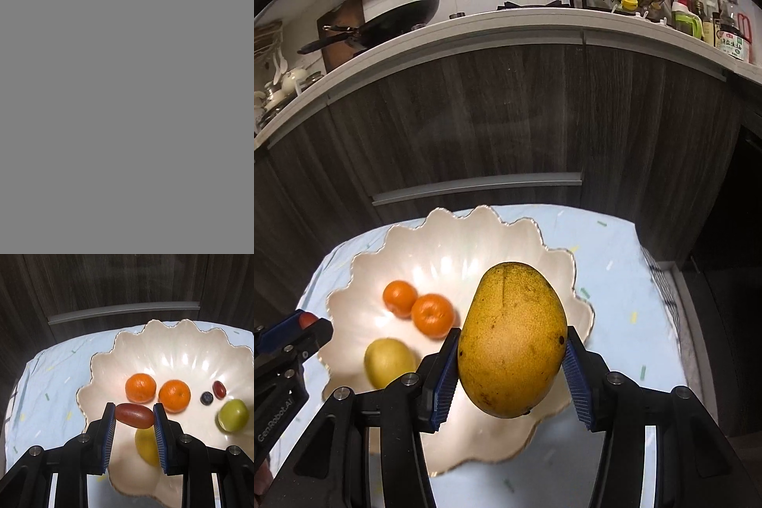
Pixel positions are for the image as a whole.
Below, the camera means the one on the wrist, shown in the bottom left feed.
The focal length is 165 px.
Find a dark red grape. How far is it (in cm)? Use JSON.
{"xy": [219, 389], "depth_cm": 23.8}
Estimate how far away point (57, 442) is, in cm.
21.0
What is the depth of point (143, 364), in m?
0.28
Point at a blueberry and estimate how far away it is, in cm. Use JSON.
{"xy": [206, 398], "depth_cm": 23.3}
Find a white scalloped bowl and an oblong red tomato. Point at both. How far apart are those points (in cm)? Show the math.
White scalloped bowl: pixel (189, 350), depth ≈ 27.8 cm
Oblong red tomato: pixel (134, 415), depth ≈ 10.8 cm
Offset in the image plane ≈ 11.5 cm
Depth offset = 27.8 - 10.8 = 17.0 cm
Total distance = sqrt(offset in the image plane^2 + depth offset^2) = sqrt(11.5^2 + 17.0^2) = 20.5 cm
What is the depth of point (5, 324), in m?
0.51
